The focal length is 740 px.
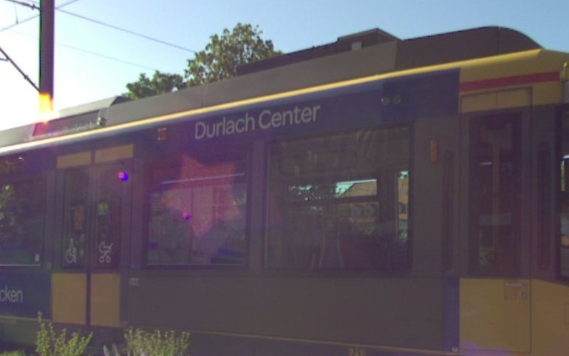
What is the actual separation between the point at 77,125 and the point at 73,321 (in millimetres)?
2459

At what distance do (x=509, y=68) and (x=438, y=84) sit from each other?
0.57 meters

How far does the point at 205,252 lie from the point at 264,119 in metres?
1.49

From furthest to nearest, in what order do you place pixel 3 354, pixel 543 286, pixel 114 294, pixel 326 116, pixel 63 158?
1. pixel 3 354
2. pixel 63 158
3. pixel 114 294
4. pixel 326 116
5. pixel 543 286

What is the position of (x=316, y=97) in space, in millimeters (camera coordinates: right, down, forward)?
(292, -722, 6982)

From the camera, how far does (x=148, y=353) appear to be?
7925 mm

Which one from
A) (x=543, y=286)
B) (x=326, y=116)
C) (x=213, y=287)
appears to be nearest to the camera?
(x=543, y=286)

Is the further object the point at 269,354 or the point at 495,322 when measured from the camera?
the point at 269,354

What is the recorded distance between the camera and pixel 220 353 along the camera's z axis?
7.28 m

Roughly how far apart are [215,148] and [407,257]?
2.42 meters

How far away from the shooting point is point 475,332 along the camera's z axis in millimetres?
5883

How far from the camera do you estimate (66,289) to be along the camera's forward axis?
356 inches

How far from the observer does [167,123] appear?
8187 mm

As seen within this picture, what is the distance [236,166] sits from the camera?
34.3ft

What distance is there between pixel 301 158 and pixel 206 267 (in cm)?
274

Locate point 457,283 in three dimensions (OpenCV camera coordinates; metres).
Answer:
(1.40, 0.84, 6.01)

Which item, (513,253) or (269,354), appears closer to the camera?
(513,253)

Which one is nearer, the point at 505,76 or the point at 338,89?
the point at 505,76

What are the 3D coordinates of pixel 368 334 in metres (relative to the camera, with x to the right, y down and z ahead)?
(0.73, 1.32, 6.40)

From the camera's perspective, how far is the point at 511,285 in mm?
5852

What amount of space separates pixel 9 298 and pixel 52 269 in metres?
1.10

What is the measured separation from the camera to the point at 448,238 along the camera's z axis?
20.0 ft

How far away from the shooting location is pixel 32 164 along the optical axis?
9.72 meters
